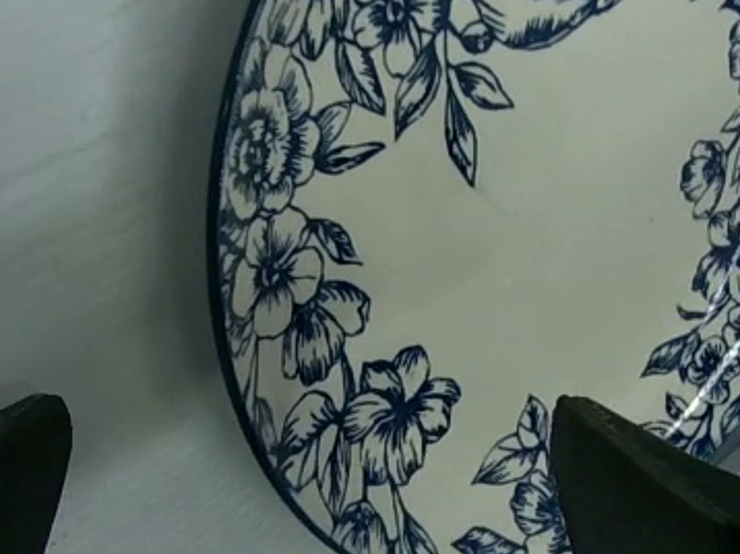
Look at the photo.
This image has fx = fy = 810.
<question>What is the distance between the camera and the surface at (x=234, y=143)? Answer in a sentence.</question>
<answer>The surface at (x=234, y=143) has a depth from the camera of 14.4 cm.</answer>
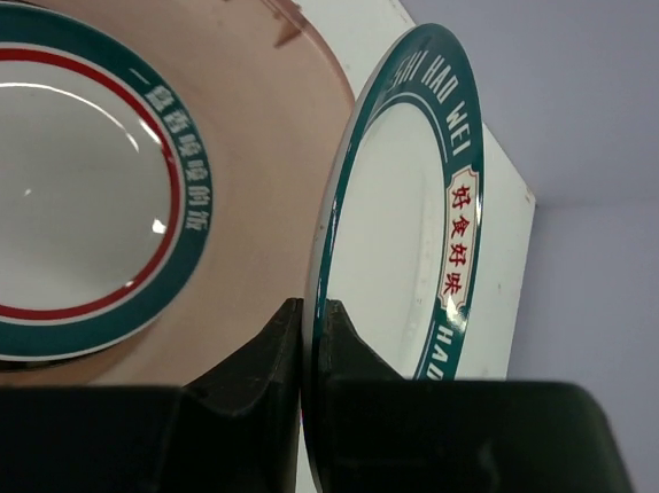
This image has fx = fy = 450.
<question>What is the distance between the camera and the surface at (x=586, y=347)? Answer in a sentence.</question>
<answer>The surface at (x=586, y=347) has a depth from the camera of 85.6 cm.</answer>
